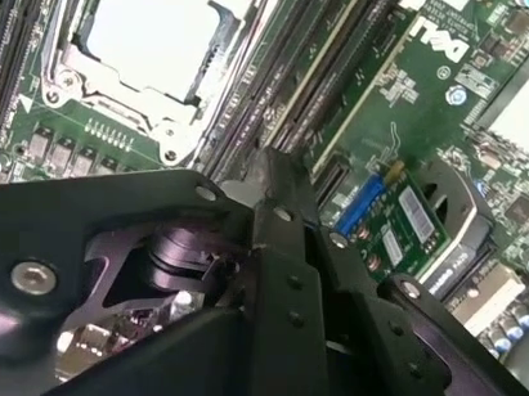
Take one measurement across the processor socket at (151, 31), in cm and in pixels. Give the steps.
Real size ~ 7.8 cm
Edge pixels: (55, 4), (248, 58)
Size in pixels = sqrt((248 - 55)**2 + (58 - 4)**2) = 200 px
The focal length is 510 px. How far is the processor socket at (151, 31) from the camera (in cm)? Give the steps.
Distance = focal length * real size / size in pixels = 510 * 7.8 / 200 = 19.9 cm
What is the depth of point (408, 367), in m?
0.085
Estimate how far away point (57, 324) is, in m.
0.069
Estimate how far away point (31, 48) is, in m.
0.208
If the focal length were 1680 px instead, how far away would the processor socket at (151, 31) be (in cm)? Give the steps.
Distance = focal length * real size / size in pixels = 1680 * 7.8 / 200 = 65.5 cm
